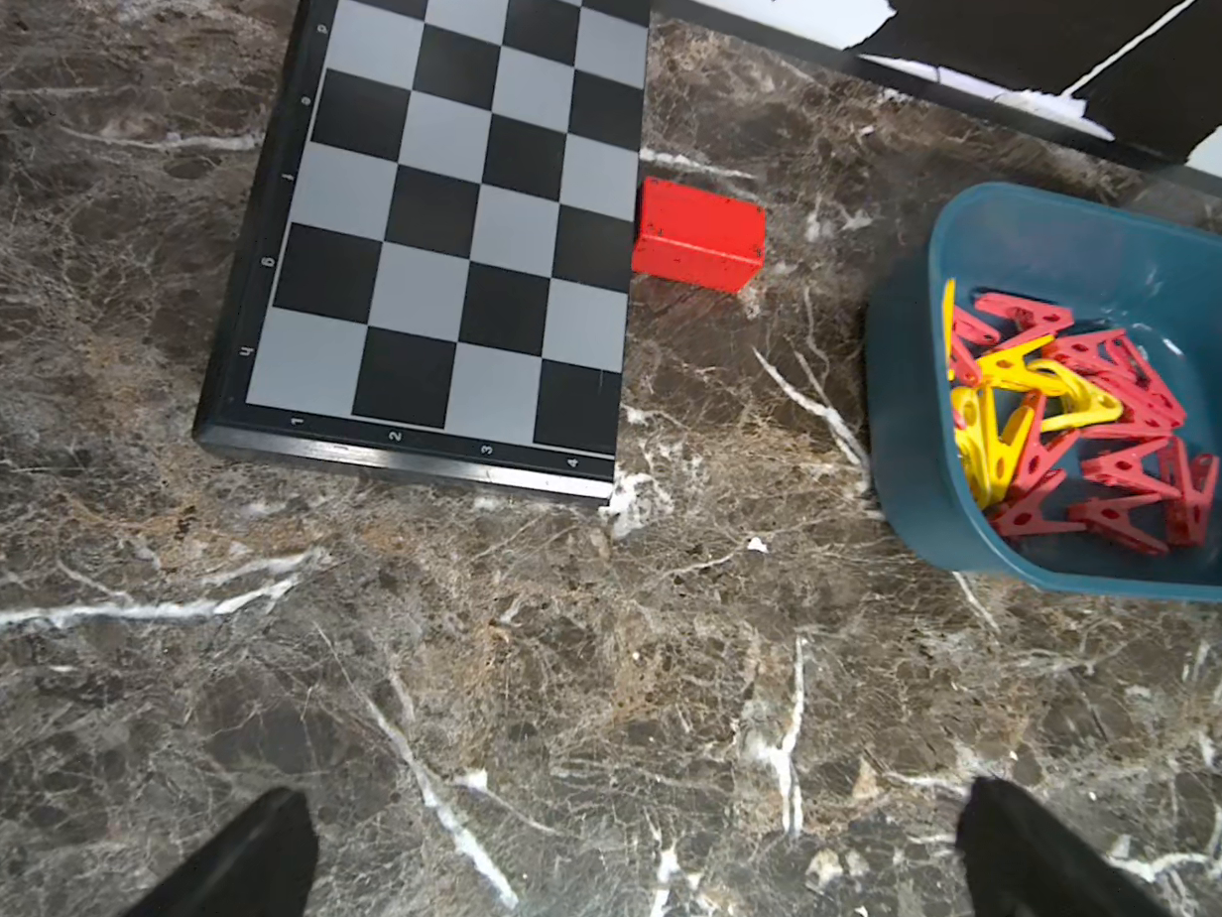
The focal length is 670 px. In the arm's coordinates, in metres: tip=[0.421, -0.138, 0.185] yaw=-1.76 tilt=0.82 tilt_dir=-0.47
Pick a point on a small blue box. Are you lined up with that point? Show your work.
Small blue box: pixel (1211, 308)
Where the gripper would land if lowered vertically: (498, 719)
Offset right in the image ≈ 0.375 m
Offset up in the image ≈ 0.193 m
Image right, in the arm's axes = (cos(yaw), sin(yaw)) = (cos(-1.76), sin(-1.76)) = (-0.188, -0.982)
Image up, in the arm's axes = (-sin(yaw), cos(yaw)) = (0.982, -0.188)
Move = offset right × image right + offset up × image up = 0.375 × (-0.188, -0.982) + 0.193 × (0.982, -0.188) = (0.119, -0.405) m
Goal = tip + move = (0.421, -0.138) + (0.119, -0.405) = (0.540, -0.543) m
Distance to move = √(0.119² + (-0.405)²) = 0.422 m
Lined up (within 0.02 m)? 0.422 ≥ 0.02, so no
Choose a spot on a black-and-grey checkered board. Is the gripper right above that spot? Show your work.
Black-and-grey checkered board: pixel (443, 320)
Where the gripper would land if lowered vertically: (498, 719)
Offset right in the image ≈ -0.031 m
Offset up in the image ≈ 0.132 m
Image right, in the arm's axes = (cos(yaw), sin(yaw)) = (cos(-1.76), sin(-1.76)) = (-0.188, -0.982)
Image up, in the arm's axes = (-sin(yaw), cos(yaw)) = (0.982, -0.188)
Move = offset right × image right + offset up × image up = -0.031 × (-0.188, -0.982) + 0.132 × (0.982, -0.188) = (0.135, 0.006) m
Goal = tip + move = (0.421, -0.138) + (0.135, 0.006) = (0.556, -0.132) m
Distance to move = √(0.135² + 0.006²) = 0.135 m
Lined up (within 0.02 m)? 0.135 ≥ 0.02, so no
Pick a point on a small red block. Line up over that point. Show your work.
Small red block: pixel (701, 233)
Where the gripper would land if lowered vertically: (498, 719)
Offset right in the image ≈ 0.073 m
Offset up in the image ≈ 0.185 m
Image right, in the arm's axes = (cos(yaw), sin(yaw)) = (cos(-1.76), sin(-1.76)) = (-0.188, -0.982)
Image up, in the arm's axes = (-sin(yaw), cos(yaw)) = (0.982, -0.188)
Move = offset right × image right + offset up × image up = 0.073 × (-0.188, -0.982) + 0.185 × (0.982, -0.188) = (0.168, -0.106) m
Goal = tip + move = (0.421, -0.138) + (0.168, -0.106) = (0.589, -0.244) m
Distance to move = √(0.168² + (-0.106)²) = 0.199 m
Lined up before the move (within 0.02 m)? 0.199 ≥ 0.02, so no
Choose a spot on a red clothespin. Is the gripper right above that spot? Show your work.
Red clothespin: pixel (1105, 514)
Where the gripper would land if lowered vertically: (498, 719)
Offset right in the image ≈ 0.304 m
Offset up in the image ≈ 0.087 m
Image right, in the arm's axes = (cos(yaw), sin(yaw)) = (cos(-1.76), sin(-1.76)) = (-0.188, -0.982)
Image up, in the arm's axes = (-sin(yaw), cos(yaw)) = (0.982, -0.188)
Move = offset right × image right + offset up × image up = 0.304 × (-0.188, -0.982) + 0.087 × (0.982, -0.188) = (0.028, -0.315) m
Goal = tip + move = (0.421, -0.138) + (0.028, -0.315) = (0.449, -0.453) m
Distance to move = √(0.028² + (-0.315)²) = 0.316 m
Lined up (within 0.02 m)? 0.316 ≥ 0.02, so no
